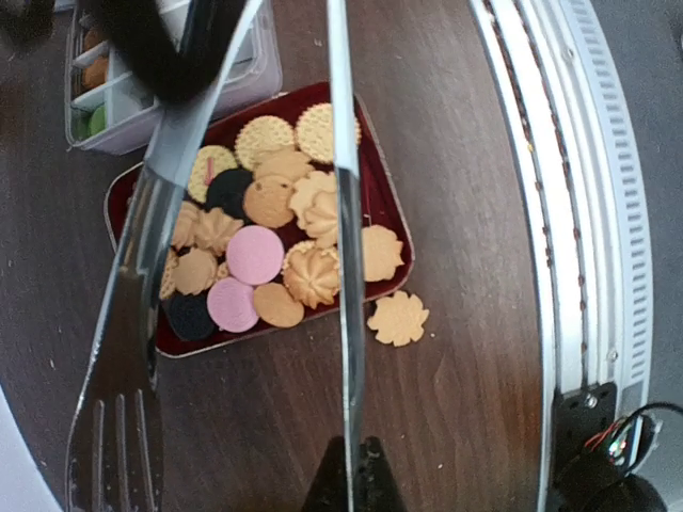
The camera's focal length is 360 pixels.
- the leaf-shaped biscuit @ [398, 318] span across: 4 centimetres
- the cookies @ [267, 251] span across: 4 centimetres
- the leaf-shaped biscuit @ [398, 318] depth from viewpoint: 27 centimetres
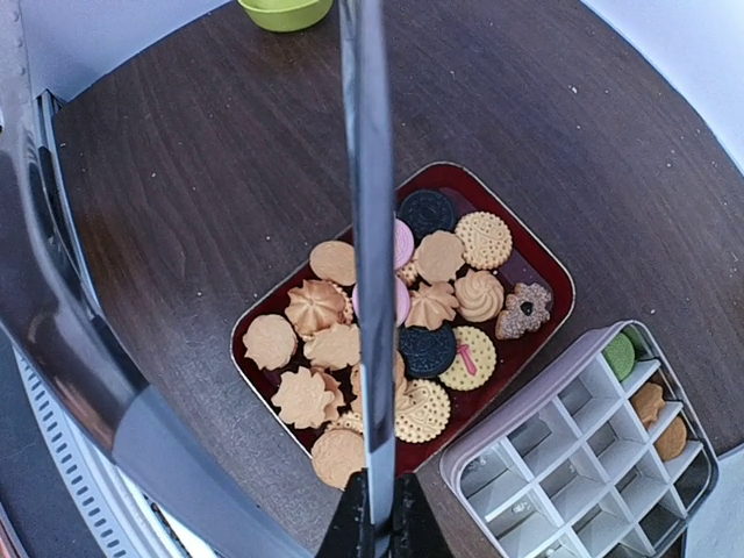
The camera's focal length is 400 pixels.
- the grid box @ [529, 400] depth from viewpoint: 25 centimetres
